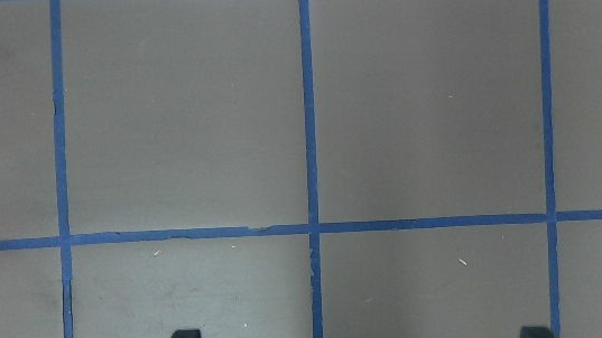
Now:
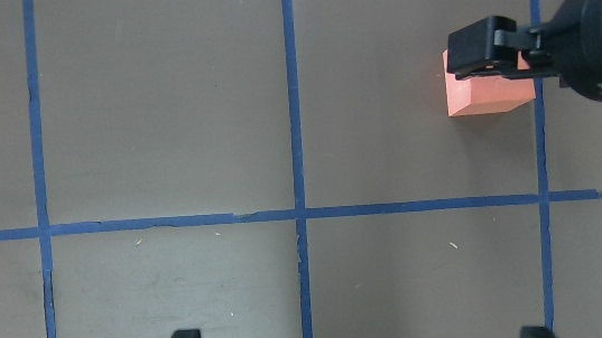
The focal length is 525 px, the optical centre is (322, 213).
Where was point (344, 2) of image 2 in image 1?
[360, 25]
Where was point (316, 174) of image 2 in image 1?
[330, 190]
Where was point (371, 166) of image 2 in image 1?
[383, 183]
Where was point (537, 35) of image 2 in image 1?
moved
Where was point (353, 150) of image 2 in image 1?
[366, 167]
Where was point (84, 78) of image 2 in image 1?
[108, 94]
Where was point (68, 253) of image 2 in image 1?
[88, 262]
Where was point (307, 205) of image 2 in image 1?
[321, 220]
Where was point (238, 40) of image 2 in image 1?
[257, 60]
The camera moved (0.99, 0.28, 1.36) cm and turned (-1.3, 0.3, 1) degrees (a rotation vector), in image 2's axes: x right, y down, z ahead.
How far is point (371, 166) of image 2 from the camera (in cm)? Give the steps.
In image 1: (383, 183)
Lens distortion: small
With the camera's turn undone = (383, 183) rotated by (1.3, -0.3, -1) degrees = (380, 170)
Shift in x = 380 - 371 = 9 px, too small to triangulate
Estimated depth ≈ 50.6 cm
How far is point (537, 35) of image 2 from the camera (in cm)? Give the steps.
In image 1: it moved, so can't triangulate
Estimated depth ≈ 31.9 cm
